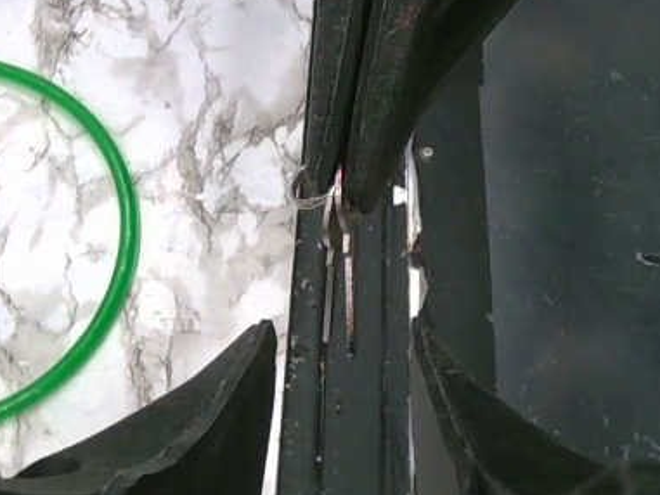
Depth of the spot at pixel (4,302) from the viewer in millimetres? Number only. 475
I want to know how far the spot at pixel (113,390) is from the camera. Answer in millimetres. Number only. 460
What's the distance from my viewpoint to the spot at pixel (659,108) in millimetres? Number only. 577
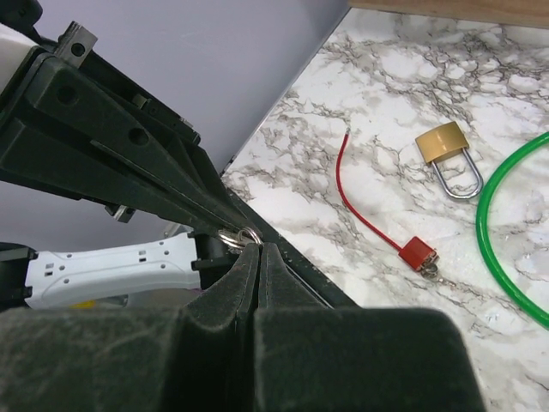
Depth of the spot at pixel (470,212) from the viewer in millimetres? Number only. 416
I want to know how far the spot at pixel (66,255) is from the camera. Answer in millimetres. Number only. 408
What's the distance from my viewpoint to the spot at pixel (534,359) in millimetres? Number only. 332
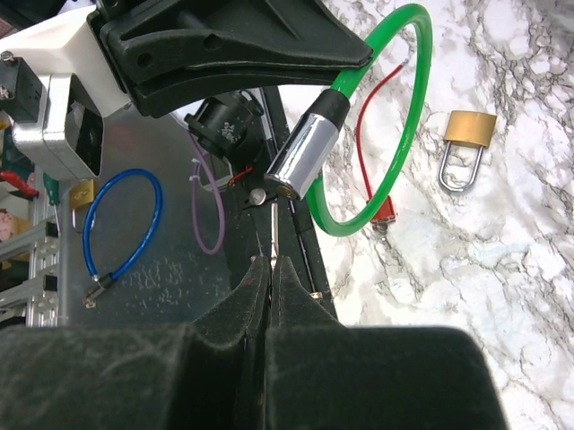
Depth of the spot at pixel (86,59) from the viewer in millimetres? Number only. 166
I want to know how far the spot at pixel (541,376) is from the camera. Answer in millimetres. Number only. 378
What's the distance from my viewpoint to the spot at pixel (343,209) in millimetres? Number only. 516
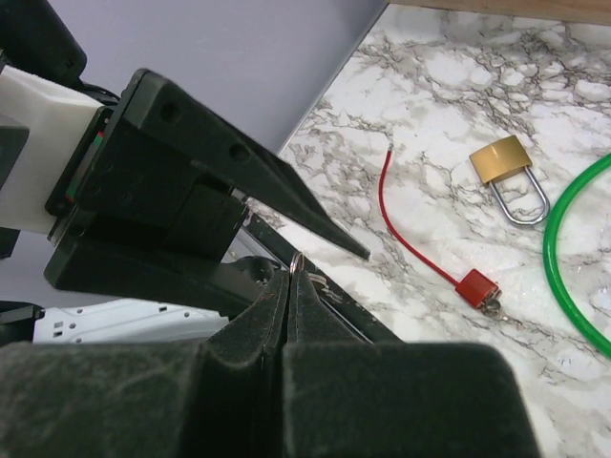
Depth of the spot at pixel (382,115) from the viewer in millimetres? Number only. 589
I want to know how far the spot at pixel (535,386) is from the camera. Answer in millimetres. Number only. 361
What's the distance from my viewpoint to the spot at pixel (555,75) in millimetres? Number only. 460
